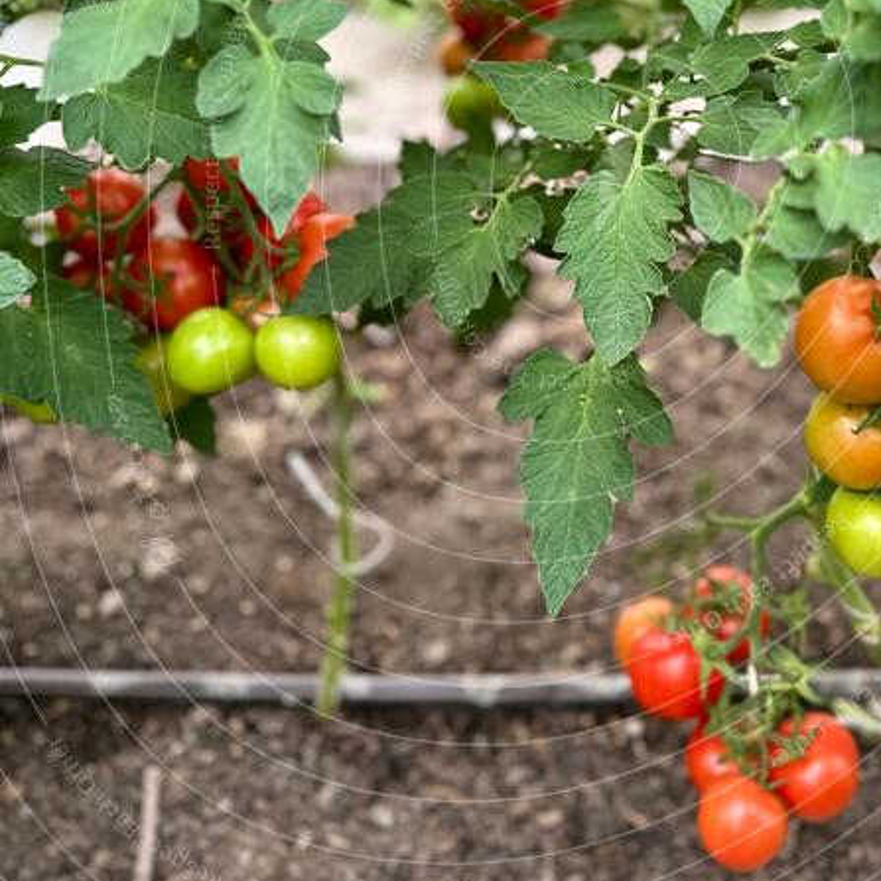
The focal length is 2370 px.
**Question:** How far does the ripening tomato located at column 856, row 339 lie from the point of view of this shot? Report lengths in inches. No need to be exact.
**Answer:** ~36 in

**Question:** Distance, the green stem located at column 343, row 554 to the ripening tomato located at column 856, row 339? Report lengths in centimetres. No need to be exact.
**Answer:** ~46 cm

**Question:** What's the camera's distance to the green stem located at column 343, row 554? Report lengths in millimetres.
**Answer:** ~1290 mm

